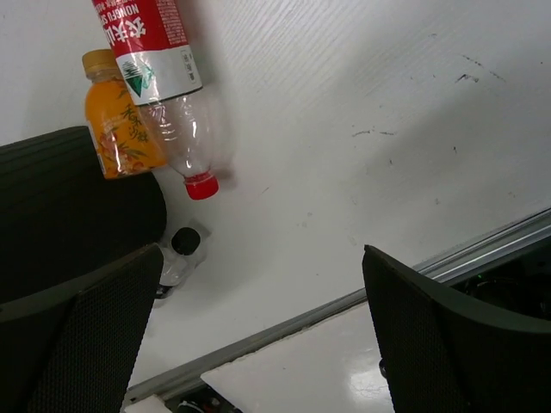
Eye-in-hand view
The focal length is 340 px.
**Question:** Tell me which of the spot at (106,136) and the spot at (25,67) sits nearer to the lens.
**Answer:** spot at (106,136)

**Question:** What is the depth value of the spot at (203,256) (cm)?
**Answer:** 44.6

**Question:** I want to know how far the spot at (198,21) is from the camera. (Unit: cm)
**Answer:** 28.9

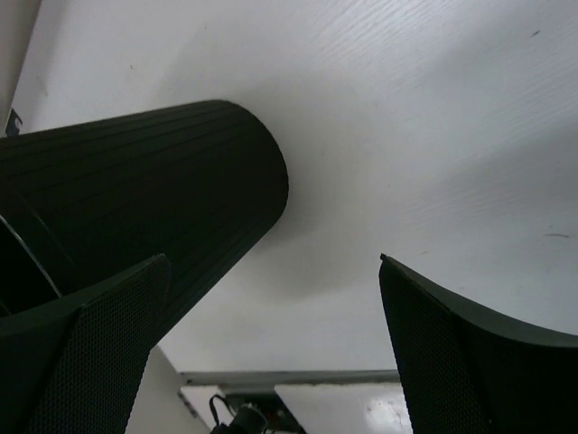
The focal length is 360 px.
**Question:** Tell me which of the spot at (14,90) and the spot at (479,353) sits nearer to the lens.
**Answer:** spot at (479,353)

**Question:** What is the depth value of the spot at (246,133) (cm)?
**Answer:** 37.5

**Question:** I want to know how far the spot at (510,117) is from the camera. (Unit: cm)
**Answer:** 27.5

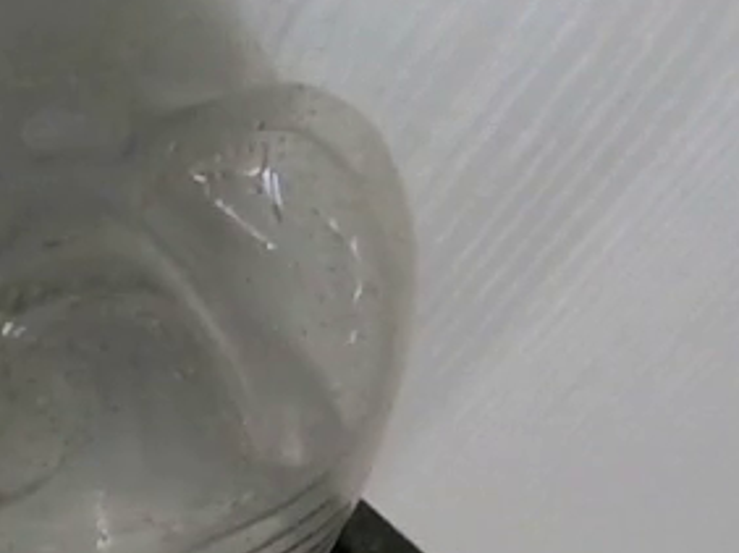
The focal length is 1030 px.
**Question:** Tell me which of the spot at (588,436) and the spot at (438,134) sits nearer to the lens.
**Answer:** spot at (438,134)

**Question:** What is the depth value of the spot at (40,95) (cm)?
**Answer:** 11.8

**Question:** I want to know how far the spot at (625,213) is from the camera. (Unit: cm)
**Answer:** 16.3

